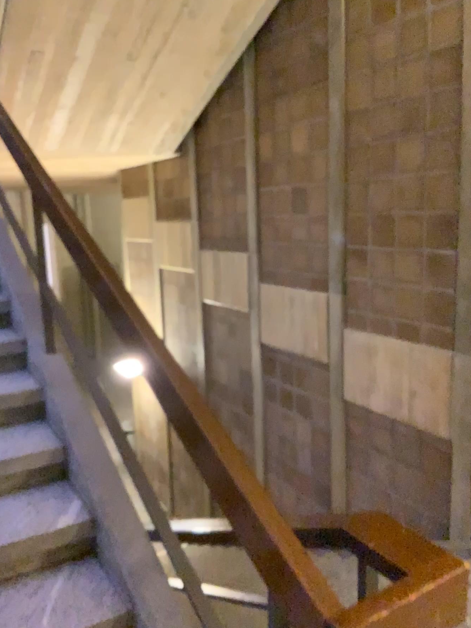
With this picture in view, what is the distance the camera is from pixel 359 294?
4435mm

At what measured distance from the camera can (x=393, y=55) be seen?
150 inches

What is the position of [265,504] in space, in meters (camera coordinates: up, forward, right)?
(-0.37, 1.13, 0.06)

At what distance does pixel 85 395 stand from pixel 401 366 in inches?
101

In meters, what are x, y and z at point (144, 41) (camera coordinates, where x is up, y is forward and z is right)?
(2.22, 4.65, -0.75)

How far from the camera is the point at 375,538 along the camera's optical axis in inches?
46.5

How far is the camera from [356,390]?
4.56 metres

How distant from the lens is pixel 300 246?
493 centimetres

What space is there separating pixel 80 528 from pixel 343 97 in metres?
3.53

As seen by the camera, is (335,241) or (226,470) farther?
(335,241)

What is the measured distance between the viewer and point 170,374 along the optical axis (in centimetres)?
146

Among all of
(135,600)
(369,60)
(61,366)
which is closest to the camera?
(135,600)

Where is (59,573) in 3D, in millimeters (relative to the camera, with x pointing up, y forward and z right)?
(-866, 1943, -590)

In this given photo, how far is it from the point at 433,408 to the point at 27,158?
2.97 m

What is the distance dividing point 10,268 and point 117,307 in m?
1.66

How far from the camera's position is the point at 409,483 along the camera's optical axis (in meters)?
4.18

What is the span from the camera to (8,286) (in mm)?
3027

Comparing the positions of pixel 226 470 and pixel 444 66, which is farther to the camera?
pixel 444 66

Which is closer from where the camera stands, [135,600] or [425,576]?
[425,576]

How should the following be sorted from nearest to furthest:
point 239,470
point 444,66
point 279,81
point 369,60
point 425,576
point 425,576
point 239,470
point 444,66
point 369,60
point 279,81

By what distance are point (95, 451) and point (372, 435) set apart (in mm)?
2863

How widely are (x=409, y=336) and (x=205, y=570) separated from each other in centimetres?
210

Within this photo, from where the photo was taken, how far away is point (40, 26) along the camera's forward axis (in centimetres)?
421
